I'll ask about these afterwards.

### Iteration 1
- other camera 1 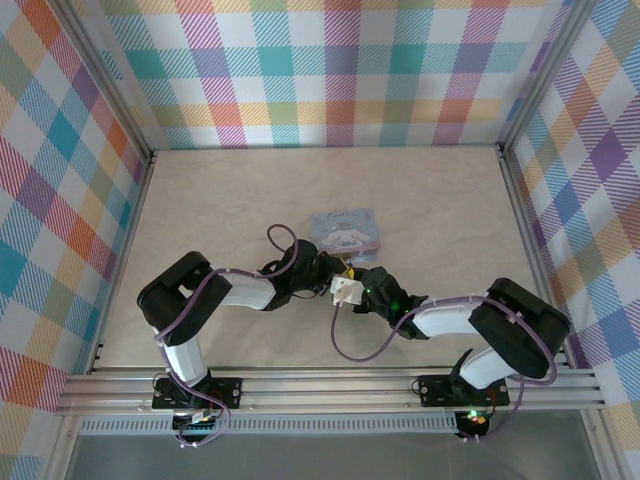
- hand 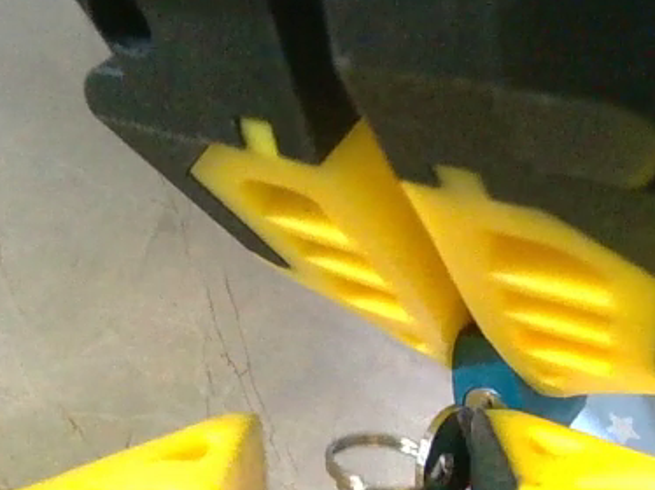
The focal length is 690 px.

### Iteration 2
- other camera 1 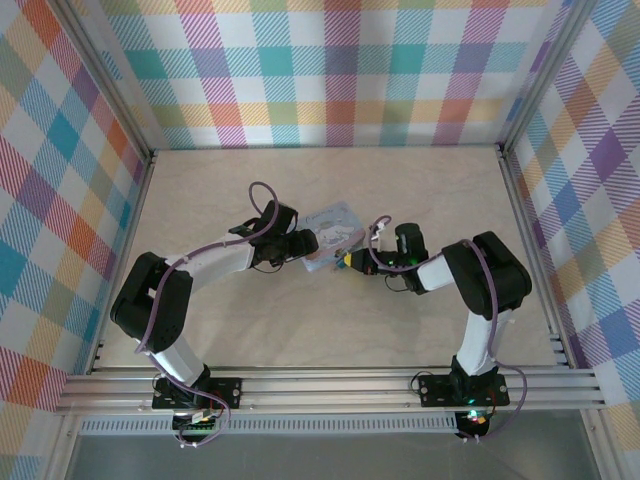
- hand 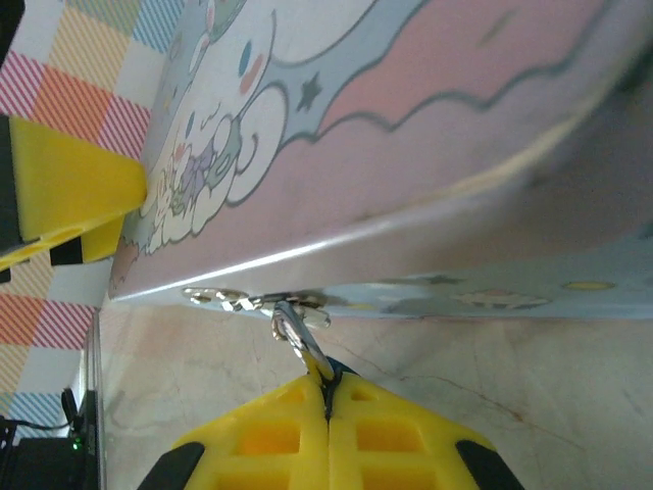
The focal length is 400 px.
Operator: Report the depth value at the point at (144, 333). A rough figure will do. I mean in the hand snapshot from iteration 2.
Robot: Close to 0.38 m.
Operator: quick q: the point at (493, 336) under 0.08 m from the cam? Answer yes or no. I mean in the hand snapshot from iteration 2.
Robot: No
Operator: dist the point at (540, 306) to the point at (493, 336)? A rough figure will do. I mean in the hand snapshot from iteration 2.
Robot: Best guess: 0.03 m.
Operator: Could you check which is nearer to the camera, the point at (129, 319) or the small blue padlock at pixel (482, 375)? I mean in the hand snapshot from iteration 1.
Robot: the small blue padlock at pixel (482, 375)
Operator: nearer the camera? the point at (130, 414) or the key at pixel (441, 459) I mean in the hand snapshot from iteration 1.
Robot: That would be the key at pixel (441, 459).
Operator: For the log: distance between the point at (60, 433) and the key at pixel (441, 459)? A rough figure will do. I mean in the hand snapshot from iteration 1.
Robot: They're about 0.06 m apart.
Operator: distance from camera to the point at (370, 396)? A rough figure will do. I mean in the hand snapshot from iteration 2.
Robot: The camera is 0.08 m from the point at (370, 396).
